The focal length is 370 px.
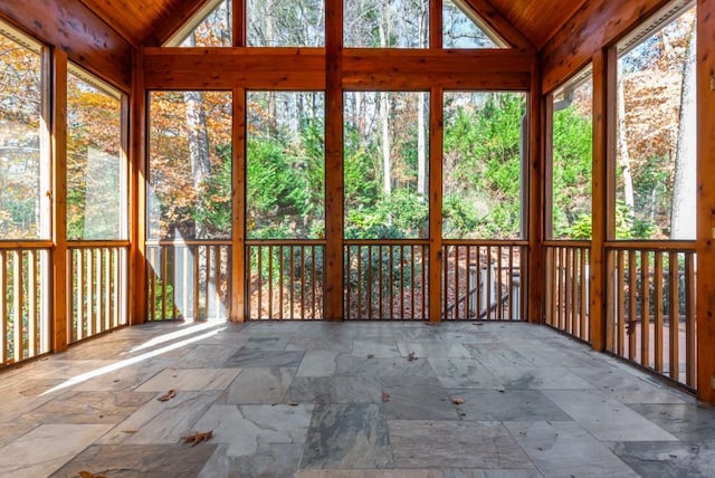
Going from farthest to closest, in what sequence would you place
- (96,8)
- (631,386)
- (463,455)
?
(96,8) → (631,386) → (463,455)

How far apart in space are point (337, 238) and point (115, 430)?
284cm

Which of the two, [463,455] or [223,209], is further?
[223,209]

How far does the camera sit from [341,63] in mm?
4270

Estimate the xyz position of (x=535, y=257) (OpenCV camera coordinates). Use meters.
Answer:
(2.07, 0.21, 4.29)

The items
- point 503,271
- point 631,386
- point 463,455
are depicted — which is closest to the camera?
point 463,455

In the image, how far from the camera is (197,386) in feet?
7.95

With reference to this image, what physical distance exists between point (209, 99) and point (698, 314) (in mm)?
4844

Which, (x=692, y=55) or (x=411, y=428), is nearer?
(x=411, y=428)

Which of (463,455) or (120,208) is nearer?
(463,455)

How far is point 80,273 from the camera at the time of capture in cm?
354

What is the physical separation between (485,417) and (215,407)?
5.00 ft

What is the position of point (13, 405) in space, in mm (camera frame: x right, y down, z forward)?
(-1978, 962, 2127)

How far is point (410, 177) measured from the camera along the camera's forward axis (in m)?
4.36

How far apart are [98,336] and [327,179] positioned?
2.85 meters

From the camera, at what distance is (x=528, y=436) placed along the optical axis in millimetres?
1818

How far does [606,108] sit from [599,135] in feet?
0.75

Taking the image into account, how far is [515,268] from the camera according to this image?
463 centimetres

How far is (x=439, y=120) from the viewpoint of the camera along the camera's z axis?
14.0ft

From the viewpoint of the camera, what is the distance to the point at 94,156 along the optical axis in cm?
372

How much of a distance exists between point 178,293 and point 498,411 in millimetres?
3695

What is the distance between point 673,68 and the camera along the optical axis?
2844 millimetres

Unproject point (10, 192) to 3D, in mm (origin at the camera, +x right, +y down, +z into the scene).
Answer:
(-2623, -351, 2793)
